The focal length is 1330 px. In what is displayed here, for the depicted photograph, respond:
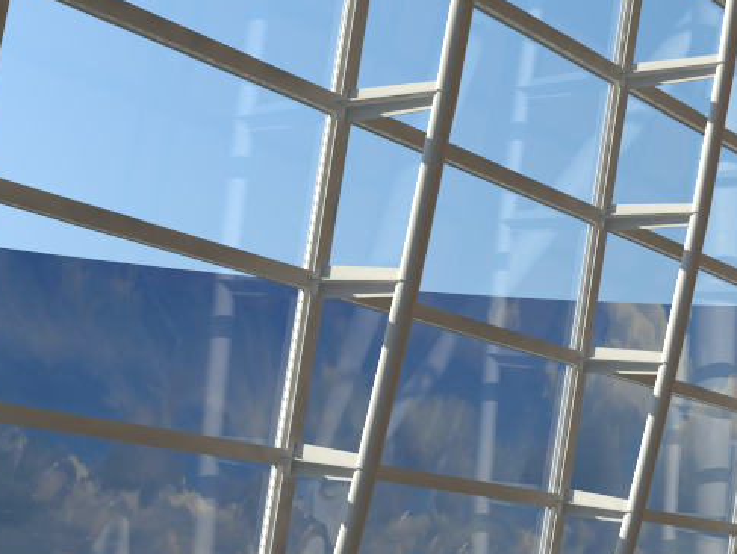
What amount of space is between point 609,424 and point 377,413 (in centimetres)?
340

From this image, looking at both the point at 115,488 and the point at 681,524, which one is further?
the point at 681,524

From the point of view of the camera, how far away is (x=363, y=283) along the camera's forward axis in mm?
8172

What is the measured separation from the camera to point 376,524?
8886 millimetres

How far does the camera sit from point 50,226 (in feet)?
24.2

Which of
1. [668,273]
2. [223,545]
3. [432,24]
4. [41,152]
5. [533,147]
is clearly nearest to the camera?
[41,152]

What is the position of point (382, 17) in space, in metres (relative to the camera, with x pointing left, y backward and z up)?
(-0.11, -8.97, 1.65)

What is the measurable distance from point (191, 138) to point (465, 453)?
303 centimetres

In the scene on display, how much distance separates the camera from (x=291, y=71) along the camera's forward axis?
27.8 feet

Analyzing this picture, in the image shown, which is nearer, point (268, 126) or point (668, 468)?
point (268, 126)

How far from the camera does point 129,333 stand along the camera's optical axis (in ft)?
25.2

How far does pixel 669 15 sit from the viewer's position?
11.1 meters

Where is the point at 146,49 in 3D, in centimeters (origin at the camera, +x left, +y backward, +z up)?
(121, -779, 123)

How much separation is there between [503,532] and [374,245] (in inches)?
95.5

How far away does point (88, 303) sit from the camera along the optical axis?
7.51 meters

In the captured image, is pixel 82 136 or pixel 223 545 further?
pixel 223 545

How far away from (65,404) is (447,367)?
2928mm

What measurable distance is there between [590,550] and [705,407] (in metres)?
1.92

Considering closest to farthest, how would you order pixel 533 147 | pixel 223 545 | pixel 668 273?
pixel 223 545 → pixel 533 147 → pixel 668 273

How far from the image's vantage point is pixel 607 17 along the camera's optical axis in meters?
10.5

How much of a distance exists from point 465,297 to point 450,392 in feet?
2.24

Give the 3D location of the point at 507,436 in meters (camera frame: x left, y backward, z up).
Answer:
(-1.02, -9.77, -1.17)

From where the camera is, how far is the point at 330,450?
26.5ft
